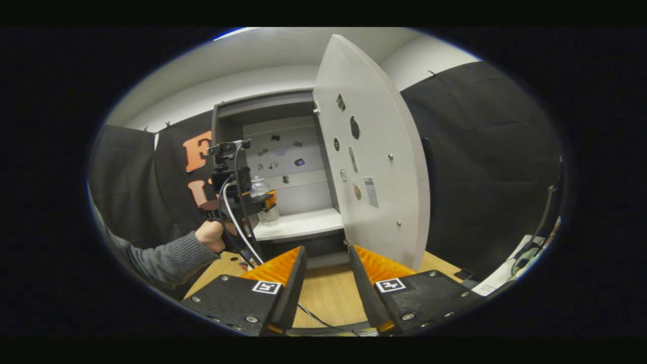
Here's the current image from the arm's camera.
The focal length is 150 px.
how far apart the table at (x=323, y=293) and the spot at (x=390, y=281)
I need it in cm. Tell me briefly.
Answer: Looks like 60 cm.
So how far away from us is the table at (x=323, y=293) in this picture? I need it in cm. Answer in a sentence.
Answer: I'd estimate 51 cm.
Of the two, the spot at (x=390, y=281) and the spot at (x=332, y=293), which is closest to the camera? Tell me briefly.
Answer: the spot at (x=390, y=281)
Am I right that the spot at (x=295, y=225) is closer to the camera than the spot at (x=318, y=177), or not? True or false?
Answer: True
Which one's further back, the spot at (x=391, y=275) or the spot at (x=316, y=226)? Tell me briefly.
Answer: The spot at (x=316, y=226), by depth.
